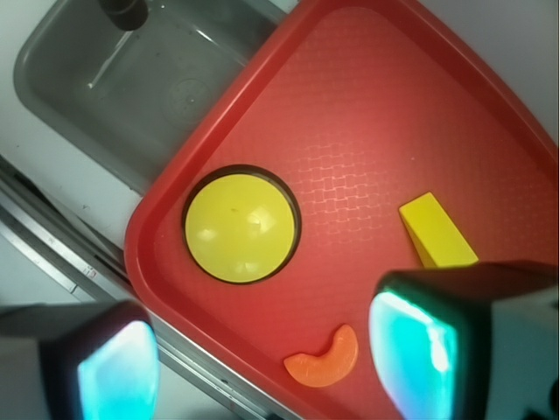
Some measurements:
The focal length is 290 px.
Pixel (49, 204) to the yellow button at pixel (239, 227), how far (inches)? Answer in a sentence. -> The distance separating pixel (49, 204) and the yellow button at pixel (239, 227) is roughly 6.2 inches.
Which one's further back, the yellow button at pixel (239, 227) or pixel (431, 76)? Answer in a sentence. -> Of the yellow button at pixel (239, 227) and pixel (431, 76), the one with the larger depth is pixel (431, 76).
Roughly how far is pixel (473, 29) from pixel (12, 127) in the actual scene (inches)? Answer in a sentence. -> From pixel (473, 29) to pixel (12, 127) it is 15.1 inches.
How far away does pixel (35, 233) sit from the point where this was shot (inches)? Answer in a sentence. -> The distance between the lens and pixel (35, 233) is 7.8 inches.
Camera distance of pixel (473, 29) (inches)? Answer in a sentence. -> Pixel (473, 29) lies at roughly 8.6 inches from the camera.
